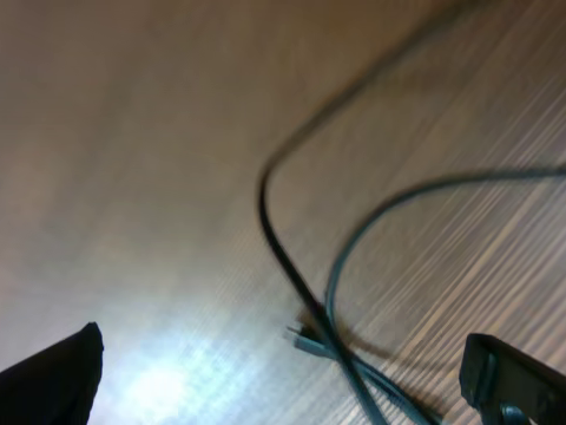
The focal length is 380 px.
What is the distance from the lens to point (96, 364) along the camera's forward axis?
0.09m

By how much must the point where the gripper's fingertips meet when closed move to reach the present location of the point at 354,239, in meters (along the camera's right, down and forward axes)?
(0.047, -0.017, 0.162)

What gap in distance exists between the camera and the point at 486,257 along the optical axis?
237mm

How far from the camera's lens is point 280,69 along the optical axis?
25.2 centimetres

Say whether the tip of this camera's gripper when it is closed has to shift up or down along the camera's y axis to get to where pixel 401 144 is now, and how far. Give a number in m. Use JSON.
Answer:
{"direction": "up", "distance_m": 0.077}

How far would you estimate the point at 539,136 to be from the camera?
21.9 cm

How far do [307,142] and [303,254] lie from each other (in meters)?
0.08

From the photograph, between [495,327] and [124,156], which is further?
[124,156]

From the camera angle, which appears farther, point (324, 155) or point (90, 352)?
point (324, 155)

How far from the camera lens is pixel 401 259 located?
251mm

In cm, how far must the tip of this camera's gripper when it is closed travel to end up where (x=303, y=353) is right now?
19.9

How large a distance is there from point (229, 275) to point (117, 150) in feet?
0.42

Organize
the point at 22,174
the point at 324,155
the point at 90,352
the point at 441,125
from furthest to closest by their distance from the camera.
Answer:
1. the point at 22,174
2. the point at 324,155
3. the point at 441,125
4. the point at 90,352

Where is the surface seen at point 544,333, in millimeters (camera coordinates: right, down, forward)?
(163, 75, 235)

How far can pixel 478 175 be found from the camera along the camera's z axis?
0.757 feet

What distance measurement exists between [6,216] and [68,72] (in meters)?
0.14

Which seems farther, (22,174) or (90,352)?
(22,174)

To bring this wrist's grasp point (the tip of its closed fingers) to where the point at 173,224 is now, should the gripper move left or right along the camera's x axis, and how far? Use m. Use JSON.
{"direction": "left", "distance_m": 0.084}

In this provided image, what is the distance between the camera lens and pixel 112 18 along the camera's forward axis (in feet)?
0.91

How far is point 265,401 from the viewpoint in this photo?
0.30 m

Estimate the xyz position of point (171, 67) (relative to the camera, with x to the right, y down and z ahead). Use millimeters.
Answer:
(-79, -103, 272)

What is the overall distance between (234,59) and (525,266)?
229mm

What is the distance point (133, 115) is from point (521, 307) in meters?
0.30

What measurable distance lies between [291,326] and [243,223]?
83 mm

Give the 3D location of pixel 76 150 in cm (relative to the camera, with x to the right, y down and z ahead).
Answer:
(-16.5, -4.9, 30.5)

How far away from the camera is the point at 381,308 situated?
10.24 inches

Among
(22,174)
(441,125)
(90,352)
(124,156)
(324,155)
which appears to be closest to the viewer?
(90,352)
